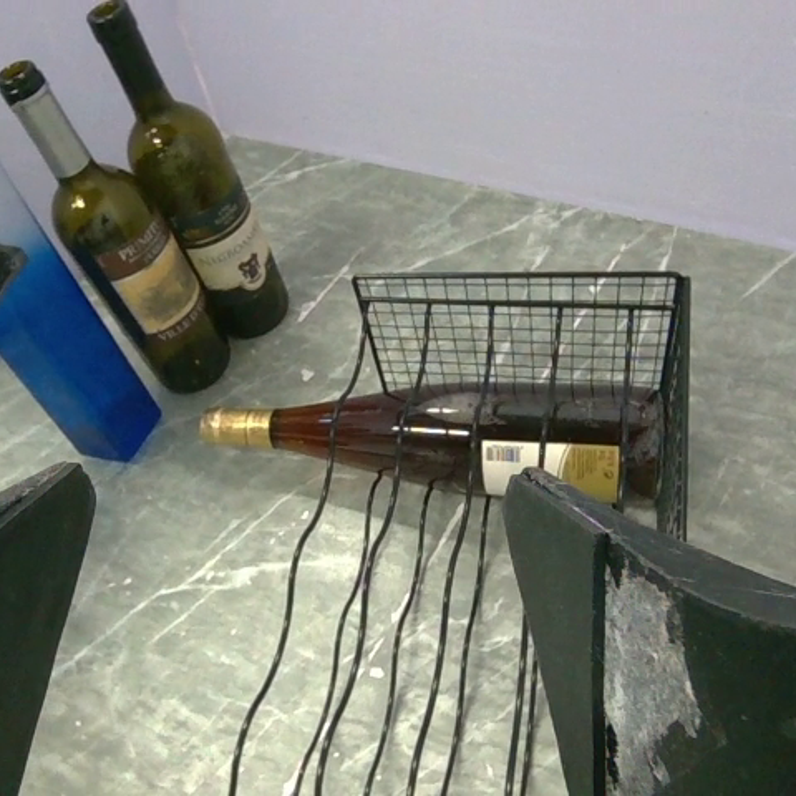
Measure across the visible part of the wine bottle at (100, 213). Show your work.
True size ≈ 28.8 cm
Endpoints: (0, 73), (217, 378)
Apparent size = sqrt((217 - 0)^2 + (378 - 73)^2) = 374 px
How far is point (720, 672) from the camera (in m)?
0.069
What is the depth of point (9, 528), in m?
0.112
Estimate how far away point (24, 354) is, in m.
0.507
